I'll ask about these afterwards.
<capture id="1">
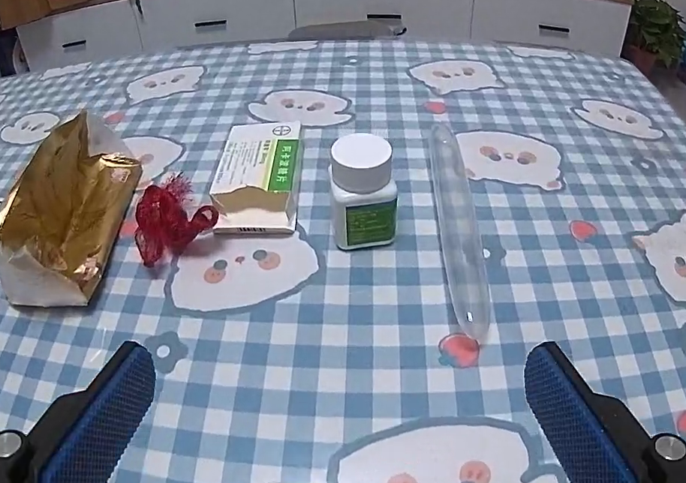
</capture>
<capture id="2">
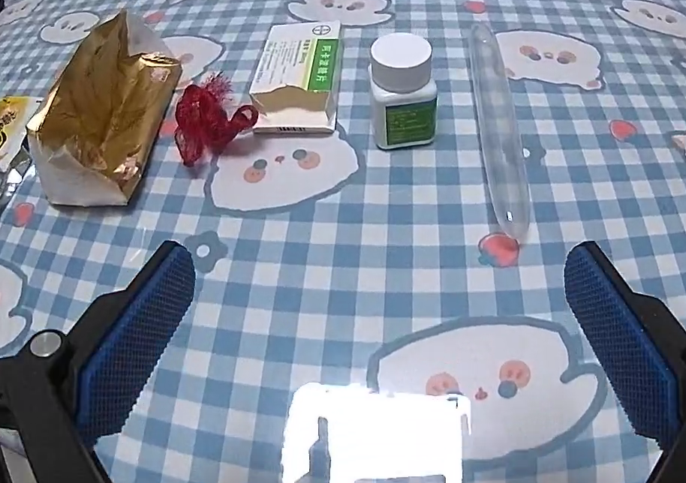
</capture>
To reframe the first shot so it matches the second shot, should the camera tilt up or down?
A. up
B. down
B
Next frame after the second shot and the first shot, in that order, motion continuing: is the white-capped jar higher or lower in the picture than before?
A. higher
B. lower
B
